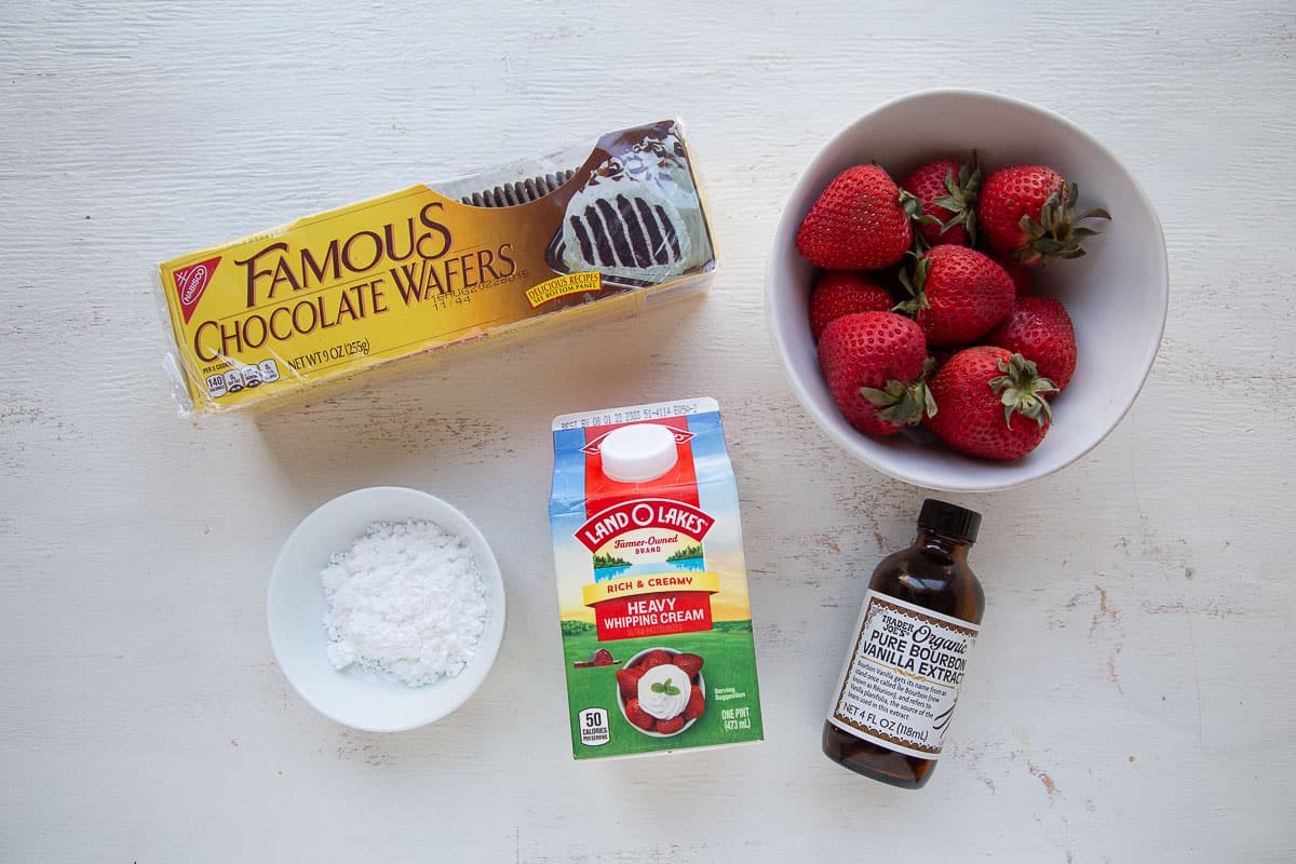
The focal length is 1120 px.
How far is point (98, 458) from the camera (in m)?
0.493
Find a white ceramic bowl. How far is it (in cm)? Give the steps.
Location: (1081, 285)
Edges: (824, 149), (1135, 390)
Size in pixels = √((1135 − 824)² + (390 − 149)²) = 393 px
Real size ≈ 14.3 cm
Depth = focal length × real size / size in pixels = 1120 × 14.3 / 393 = 40.8 cm
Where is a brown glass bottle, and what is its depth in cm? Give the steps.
Location: (921, 590)
Edges: (864, 773), (955, 507)
Size in pixels = √((955 − 864)² + (773 − 507)²) = 281 px
Real size ≈ 11.3 cm
Depth = focal length × real size / size in pixels = 1120 × 11.3 / 281 = 45.0 cm
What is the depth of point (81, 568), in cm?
49.5
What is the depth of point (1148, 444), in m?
0.484
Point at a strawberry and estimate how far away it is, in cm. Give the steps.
Location: (1033, 214)
Edges: (981, 194), (1091, 234)
Size in pixels = √((1091 − 981)² + (234 − 194)²) = 117 px
Real size ≈ 4.2 cm
Depth = focal length × real size / size in pixels = 1120 × 4.2 / 117 = 40.2 cm
